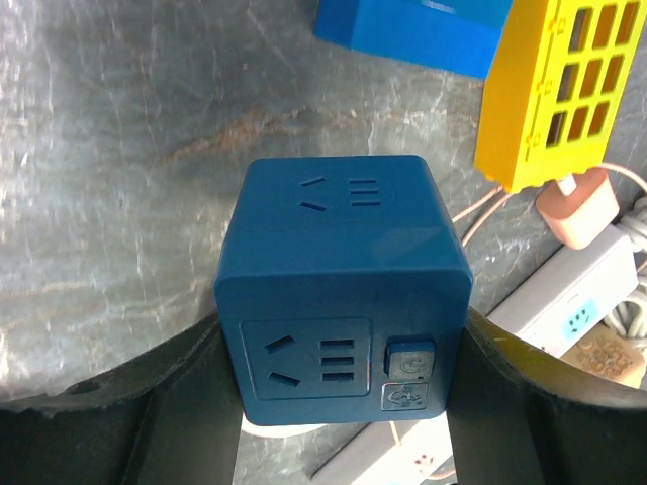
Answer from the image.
the spot at pixel (477, 165) farther than the spot at pixel (420, 267) by (inches) ... 5.3
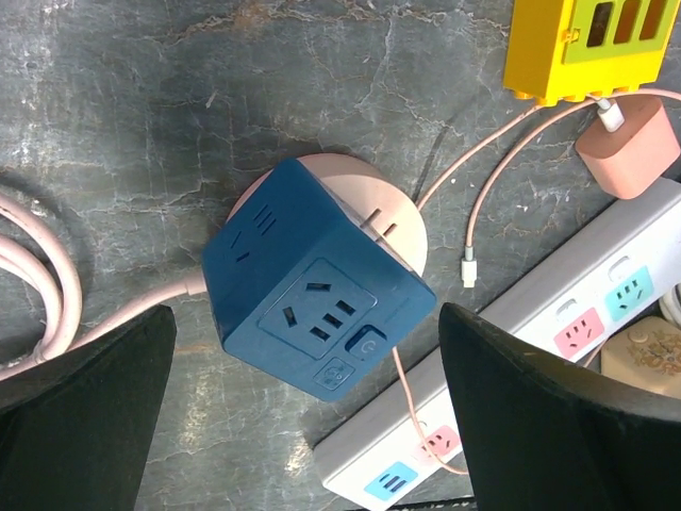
the spot at pixel (675, 240) farther than the spot at pixel (31, 485) by (inches) ... 9.3
